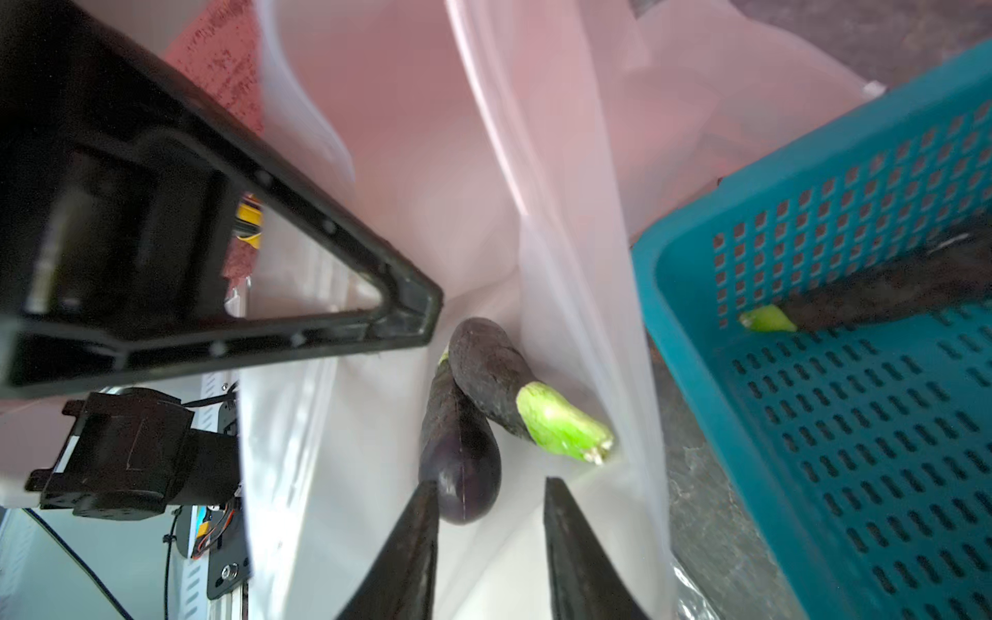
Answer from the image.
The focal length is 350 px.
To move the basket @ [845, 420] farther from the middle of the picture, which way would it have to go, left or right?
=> right
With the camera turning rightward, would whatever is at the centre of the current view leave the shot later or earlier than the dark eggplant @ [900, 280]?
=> earlier
